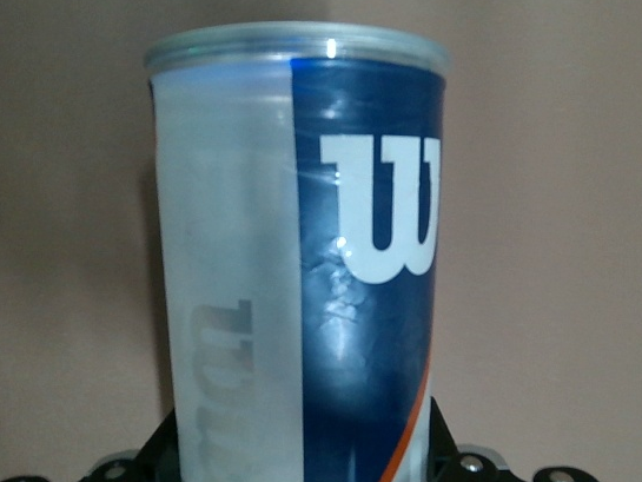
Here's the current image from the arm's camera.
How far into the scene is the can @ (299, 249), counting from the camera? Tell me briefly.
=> 10.1 centimeters from the camera.
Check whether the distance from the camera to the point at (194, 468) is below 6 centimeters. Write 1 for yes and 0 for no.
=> 0
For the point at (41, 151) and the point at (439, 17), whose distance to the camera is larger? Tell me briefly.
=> Farther: the point at (439, 17)
